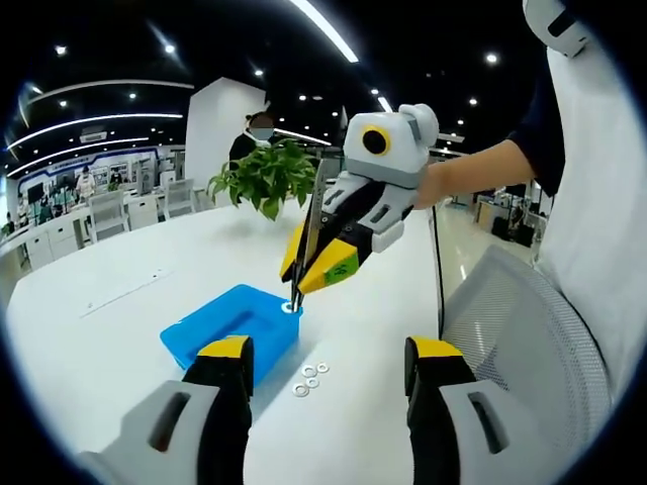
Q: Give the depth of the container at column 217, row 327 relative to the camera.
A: 27.0 centimeters
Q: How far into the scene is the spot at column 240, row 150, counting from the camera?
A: 144.9 centimeters
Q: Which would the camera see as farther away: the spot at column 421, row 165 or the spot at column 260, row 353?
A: the spot at column 260, row 353
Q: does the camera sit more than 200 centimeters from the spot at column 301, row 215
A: no
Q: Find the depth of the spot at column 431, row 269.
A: 54.0 centimeters
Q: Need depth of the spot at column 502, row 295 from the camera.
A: 22.9 centimeters
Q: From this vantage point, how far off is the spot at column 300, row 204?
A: 77.8 centimeters
